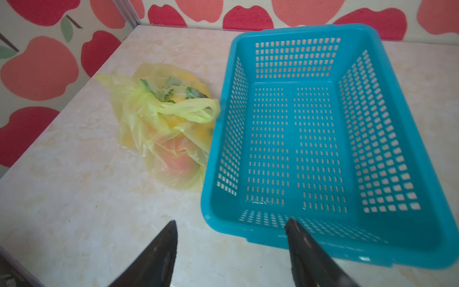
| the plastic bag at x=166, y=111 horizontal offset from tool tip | left 96 millimetres |
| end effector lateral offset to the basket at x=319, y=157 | right 169 millimetres |
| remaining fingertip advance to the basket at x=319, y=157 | 199 millimetres |
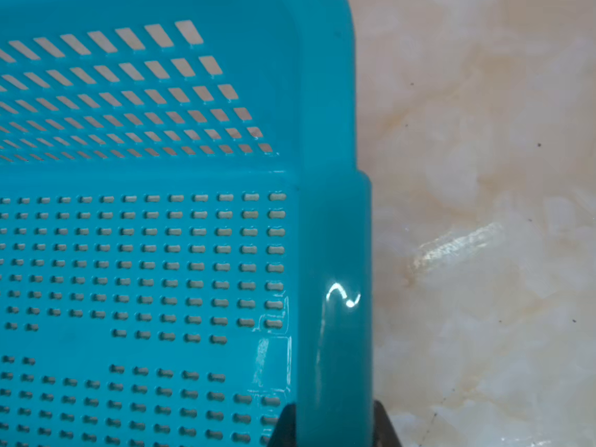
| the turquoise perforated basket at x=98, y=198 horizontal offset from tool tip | left 127 millimetres |
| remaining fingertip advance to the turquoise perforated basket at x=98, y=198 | 114 millimetres |
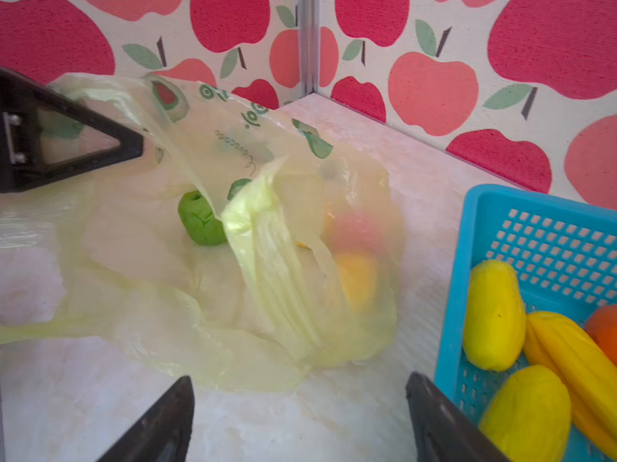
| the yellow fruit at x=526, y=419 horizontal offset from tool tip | right 177 millimetres |
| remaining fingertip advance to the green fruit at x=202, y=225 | 279 millimetres |
